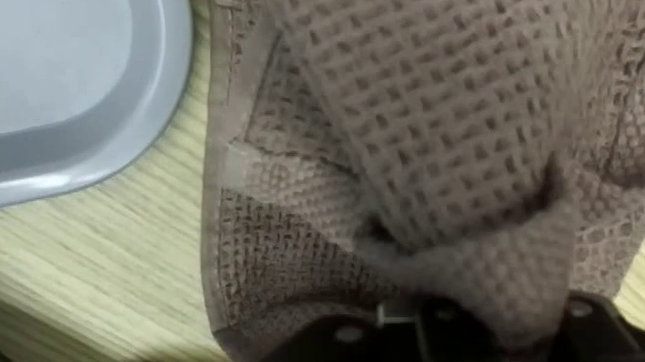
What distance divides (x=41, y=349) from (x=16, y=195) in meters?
0.072

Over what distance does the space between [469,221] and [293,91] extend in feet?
0.167

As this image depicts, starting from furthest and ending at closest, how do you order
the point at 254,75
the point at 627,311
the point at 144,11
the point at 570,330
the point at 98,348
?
1. the point at 627,311
2. the point at 98,348
3. the point at 144,11
4. the point at 254,75
5. the point at 570,330

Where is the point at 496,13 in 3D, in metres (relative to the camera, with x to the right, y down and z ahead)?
(0.031, -0.030, 0.128)

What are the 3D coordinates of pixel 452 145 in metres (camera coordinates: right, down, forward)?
(0.024, -0.006, 0.129)

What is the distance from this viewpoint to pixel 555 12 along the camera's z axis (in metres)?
0.129

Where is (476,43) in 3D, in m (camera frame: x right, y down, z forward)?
(0.028, -0.025, 0.128)

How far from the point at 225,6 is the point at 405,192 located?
12.7cm

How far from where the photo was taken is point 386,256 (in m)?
0.140

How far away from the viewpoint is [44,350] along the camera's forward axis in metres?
0.277

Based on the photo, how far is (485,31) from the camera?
12.8 centimetres

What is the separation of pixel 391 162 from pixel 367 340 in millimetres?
33

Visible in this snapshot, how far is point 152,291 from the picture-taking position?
274 mm

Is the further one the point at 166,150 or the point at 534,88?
the point at 166,150

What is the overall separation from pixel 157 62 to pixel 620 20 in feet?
0.467

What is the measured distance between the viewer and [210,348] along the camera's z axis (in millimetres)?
285

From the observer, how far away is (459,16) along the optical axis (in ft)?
0.420

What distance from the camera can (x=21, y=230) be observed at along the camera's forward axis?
0.851 ft

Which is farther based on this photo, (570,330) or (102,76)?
(102,76)

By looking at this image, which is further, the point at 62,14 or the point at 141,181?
the point at 141,181

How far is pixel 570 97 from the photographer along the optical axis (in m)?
0.133

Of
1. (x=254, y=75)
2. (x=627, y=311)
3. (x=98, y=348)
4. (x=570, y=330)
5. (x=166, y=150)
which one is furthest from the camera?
(x=627, y=311)
